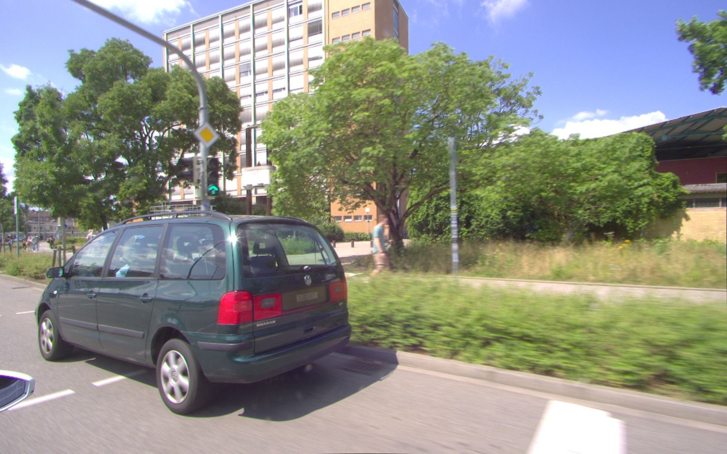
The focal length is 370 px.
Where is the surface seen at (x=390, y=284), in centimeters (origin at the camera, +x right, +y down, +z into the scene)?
(42, 79, 602)

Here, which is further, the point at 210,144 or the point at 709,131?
the point at 709,131

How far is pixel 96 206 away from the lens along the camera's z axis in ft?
109

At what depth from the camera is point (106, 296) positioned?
12.4 ft

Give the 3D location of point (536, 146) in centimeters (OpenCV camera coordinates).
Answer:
(539, -262, 1164)

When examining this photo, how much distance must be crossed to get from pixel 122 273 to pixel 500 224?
18.2m

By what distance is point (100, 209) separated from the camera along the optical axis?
110ft

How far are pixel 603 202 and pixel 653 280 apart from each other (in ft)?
26.1

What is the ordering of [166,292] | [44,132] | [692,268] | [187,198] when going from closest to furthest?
[166,292] < [692,268] < [44,132] < [187,198]

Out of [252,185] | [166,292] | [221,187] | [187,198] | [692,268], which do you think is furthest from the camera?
[187,198]

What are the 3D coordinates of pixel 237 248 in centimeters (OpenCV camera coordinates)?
(-173, 20, 507)

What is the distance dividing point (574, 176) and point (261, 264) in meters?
15.8

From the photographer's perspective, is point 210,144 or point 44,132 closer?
point 210,144

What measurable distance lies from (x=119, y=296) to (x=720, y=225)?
955 inches

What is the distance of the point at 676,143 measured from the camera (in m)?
40.2

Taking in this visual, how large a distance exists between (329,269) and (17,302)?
394 inches

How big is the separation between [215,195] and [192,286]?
17.5 feet

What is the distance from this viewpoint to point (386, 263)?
360 inches

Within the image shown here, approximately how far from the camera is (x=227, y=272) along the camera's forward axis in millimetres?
3760

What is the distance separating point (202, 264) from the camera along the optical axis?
3.36 meters

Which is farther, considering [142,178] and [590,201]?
[142,178]

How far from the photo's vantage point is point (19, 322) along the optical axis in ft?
22.2

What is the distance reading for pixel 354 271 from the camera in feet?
12.4
